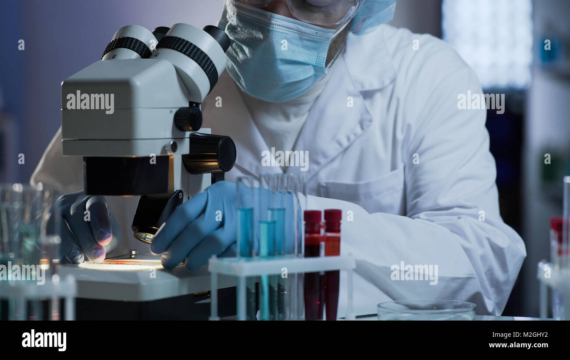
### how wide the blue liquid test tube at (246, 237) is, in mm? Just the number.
18

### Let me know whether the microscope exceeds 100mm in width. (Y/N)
Y

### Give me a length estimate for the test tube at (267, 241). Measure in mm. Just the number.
131

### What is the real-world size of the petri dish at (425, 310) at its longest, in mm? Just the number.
92

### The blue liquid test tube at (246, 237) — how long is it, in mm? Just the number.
130

